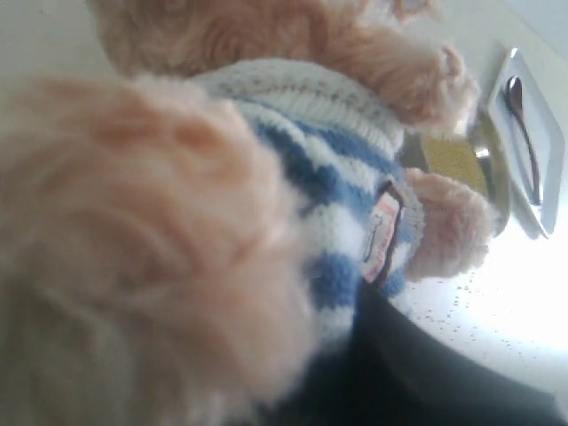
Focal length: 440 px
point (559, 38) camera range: 88.9 cm
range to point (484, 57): 61.2 cm
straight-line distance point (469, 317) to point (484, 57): 38.3 cm
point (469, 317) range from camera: 40.3 cm
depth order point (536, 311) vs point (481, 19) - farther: Point (481, 19)
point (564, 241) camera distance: 62.8 cm
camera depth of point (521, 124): 63.5 cm
